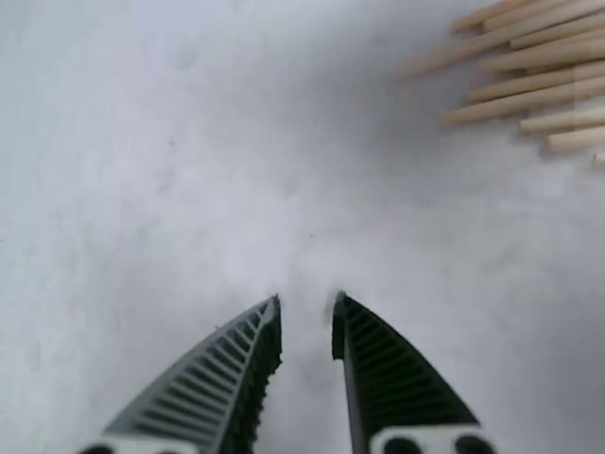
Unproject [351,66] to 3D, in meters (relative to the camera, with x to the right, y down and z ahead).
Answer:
(0.021, -0.071, 0.186)

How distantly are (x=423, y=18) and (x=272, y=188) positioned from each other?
0.318ft

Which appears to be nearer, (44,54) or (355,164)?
(355,164)

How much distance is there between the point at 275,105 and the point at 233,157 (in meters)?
0.031

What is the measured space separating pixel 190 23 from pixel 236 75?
0.143ft

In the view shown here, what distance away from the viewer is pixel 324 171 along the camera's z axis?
18.4 cm

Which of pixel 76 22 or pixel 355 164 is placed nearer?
pixel 355 164

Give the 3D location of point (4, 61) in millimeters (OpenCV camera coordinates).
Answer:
(-181, -102, 258)

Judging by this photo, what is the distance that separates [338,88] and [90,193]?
13.8 cm

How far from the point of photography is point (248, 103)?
0.662 feet

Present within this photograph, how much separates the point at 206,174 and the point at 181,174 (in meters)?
0.014

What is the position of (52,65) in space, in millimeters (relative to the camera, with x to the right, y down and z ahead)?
(-144, -94, 246)

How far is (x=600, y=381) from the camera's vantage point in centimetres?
13.8

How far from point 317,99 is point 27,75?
182mm

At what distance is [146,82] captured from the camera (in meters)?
0.222

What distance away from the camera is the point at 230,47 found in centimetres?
20.9

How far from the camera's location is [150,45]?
0.738ft

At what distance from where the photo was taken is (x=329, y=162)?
0.601 feet

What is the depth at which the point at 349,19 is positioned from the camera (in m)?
0.192

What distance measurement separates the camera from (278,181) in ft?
0.622
